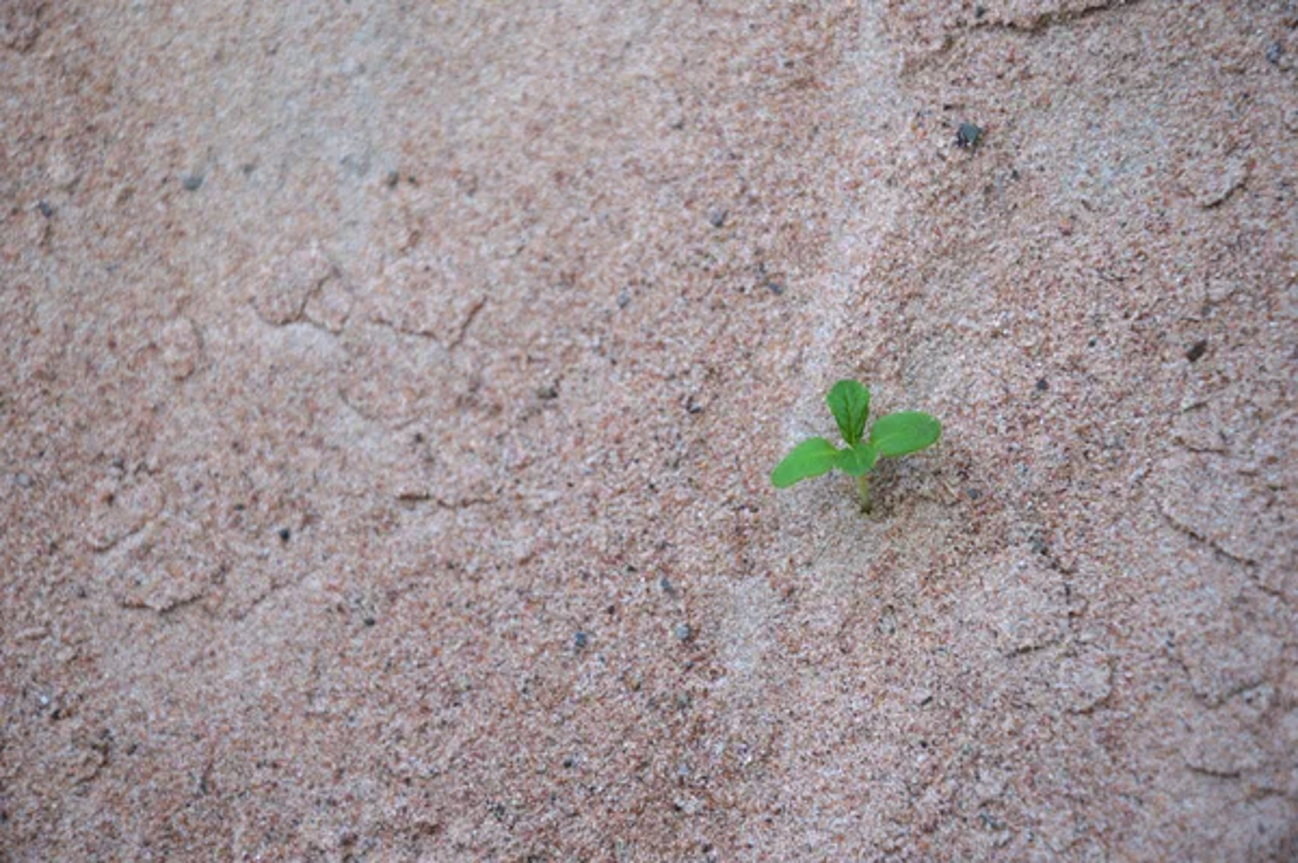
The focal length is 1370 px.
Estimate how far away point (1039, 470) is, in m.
0.319
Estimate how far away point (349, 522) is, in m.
0.355
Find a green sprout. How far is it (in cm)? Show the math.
Pixel: (857, 442)
Edges: (771, 474), (935, 418)
Apparent size = √((935 - 771)² + (474 - 418)²) = 173 px
Real size ≈ 4.0 cm
Distance = focal length · real size / apparent size = 1370 · 4.0 / 173 = 31.7 cm
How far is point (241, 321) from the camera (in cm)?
37.4
